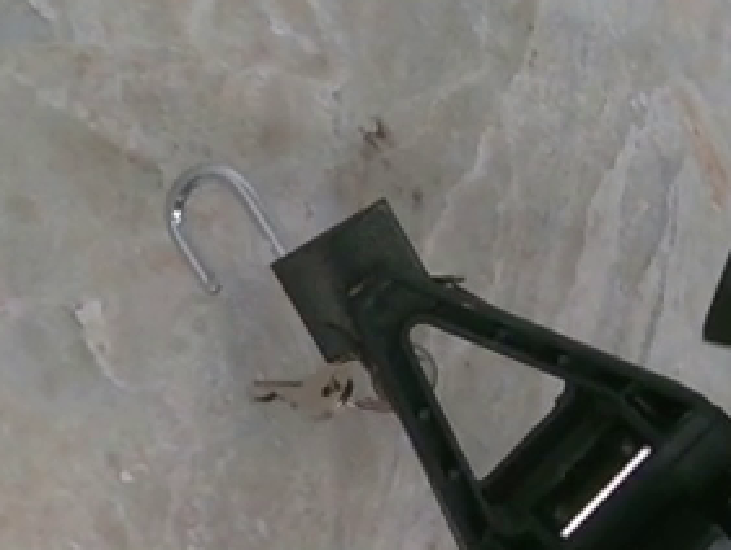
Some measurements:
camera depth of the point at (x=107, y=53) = 284 mm
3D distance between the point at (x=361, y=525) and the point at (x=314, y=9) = 167 mm
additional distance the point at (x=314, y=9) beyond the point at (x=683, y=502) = 110 mm
